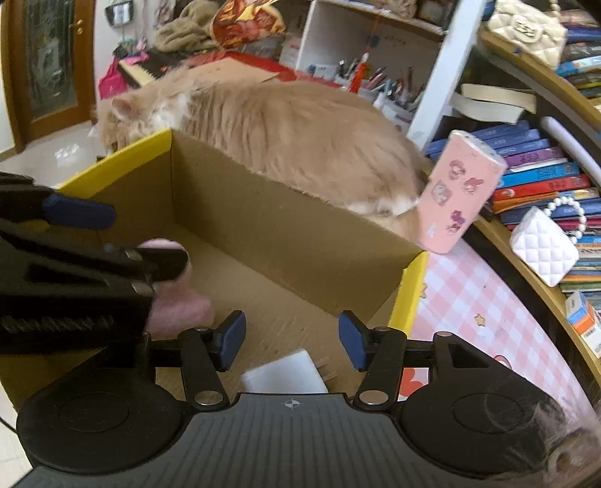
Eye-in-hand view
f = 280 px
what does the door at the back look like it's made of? brown wood with a glass panel
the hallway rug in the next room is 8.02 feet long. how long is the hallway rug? 8.02 feet
State how much farther from the camera the spot at (140,47) is than the cardboard floor at (286,312). Use millimetres. Tell me briefly. 1296 millimetres farther.
camera to the pink checked cloth at (481,300) distance pls
Use millimetres. Tell me briefly. About 323 millimetres.
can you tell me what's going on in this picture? a black gripper is held over an open box with a few things inside, with a furry cat lying behind it and shelves full of stuff in the background.
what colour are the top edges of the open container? they're yellow.
Does the spot at (262,181) fall at a range of less than 500 millimetres from the camera? Yes or no? yes
